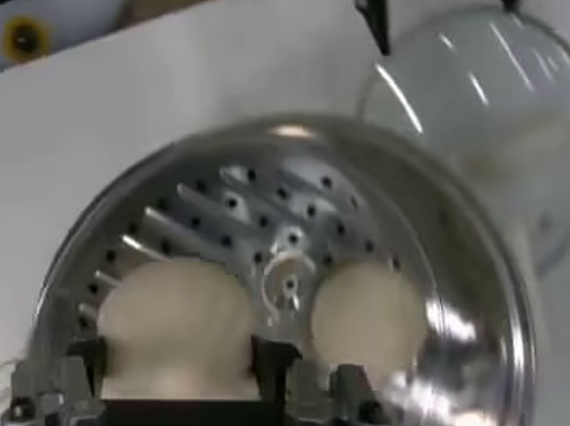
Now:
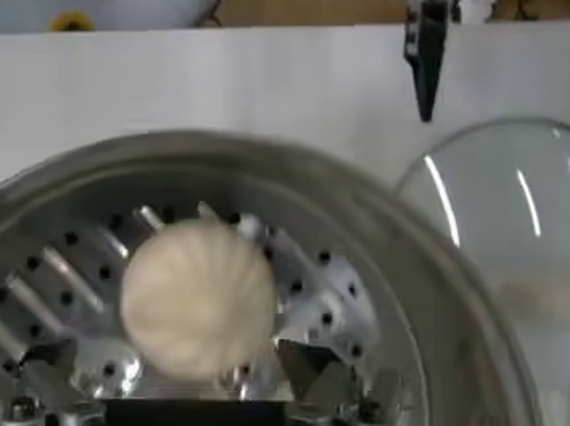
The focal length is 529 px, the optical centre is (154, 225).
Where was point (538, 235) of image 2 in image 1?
[485, 103]
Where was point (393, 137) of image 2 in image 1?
[346, 60]
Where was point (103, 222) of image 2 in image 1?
[154, 209]
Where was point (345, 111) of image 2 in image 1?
[300, 50]
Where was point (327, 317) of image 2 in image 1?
[341, 227]
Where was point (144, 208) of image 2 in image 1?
[180, 188]
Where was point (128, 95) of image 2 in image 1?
[118, 93]
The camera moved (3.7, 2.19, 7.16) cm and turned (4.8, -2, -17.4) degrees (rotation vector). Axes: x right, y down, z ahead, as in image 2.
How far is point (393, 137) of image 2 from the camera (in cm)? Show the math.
Match in image 1: (346, 60)
Lens distortion: small
With the camera's turn undone = (346, 60) rotated by (-4.8, 2, 17.4) degrees = (397, 172)
Shift in y = 172 - 137 = 35 px
Pixels from centre = 172 - 225 = -53 px
Depth = (focal length * move down - pixels from centre * move ahead) / shift = (529 * 2.19 - (-53) * 7.16) / 35 = (1158.51 - (-379.48)) / 35 = 1537.99 / 35 = 43.9 cm
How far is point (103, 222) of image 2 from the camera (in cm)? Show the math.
Match in image 1: (154, 209)
Lens distortion: small
With the camera's turn undone = (154, 209) rotated by (-4.8, 2, 17.4) degrees = (170, 256)
Shift in x = 170 - 103 = 67 px
Pixels from centre = 170 - 154 = 16 px
Depth = (focal length * move right - pixels from centre * move ahead) / shift = (529 * 3.7 - 16 * 7.16) / 67 = (1957.3 - 114.56) / 67 = 1842.74 / 67 = 27.5 cm
